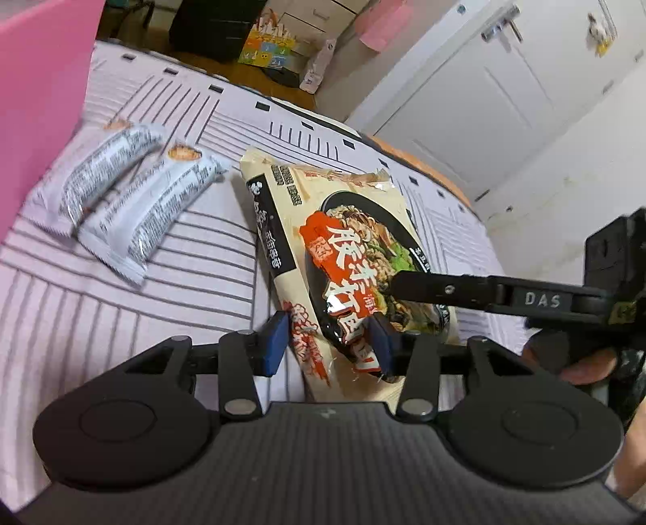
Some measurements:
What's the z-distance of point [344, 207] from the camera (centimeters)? 18.8 cm.
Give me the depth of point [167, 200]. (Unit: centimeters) 13.8 cm.
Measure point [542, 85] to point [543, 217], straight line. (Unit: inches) 26.6 in.
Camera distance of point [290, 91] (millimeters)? 1344 mm.
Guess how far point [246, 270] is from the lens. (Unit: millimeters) 170 mm.
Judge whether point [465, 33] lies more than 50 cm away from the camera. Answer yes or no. Yes.
